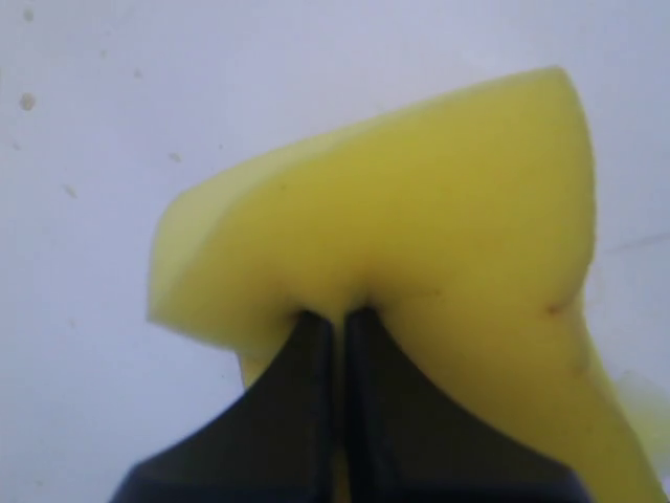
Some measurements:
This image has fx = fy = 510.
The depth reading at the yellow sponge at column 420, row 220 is 0.138 meters.
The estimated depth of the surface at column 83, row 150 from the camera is 0.195 meters.
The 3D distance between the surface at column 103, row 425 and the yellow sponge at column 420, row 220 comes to 0.206 meters.
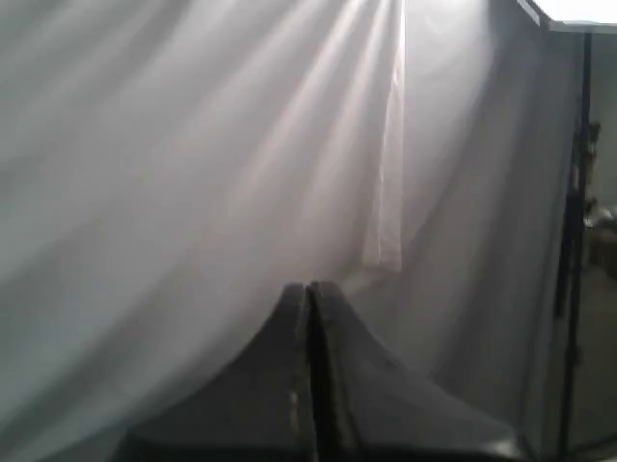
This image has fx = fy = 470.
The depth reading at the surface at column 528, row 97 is 1.145 meters.
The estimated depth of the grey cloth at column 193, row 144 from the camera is 0.901 meters.
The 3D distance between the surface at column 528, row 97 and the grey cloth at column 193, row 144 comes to 0.798 meters.
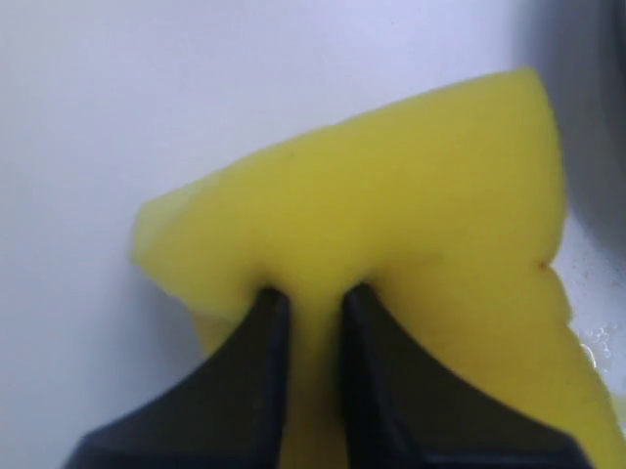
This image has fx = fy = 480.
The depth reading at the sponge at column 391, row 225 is 0.132 meters.
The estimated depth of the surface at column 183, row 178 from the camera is 0.160 meters.
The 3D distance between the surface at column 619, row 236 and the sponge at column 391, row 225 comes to 0.093 meters.
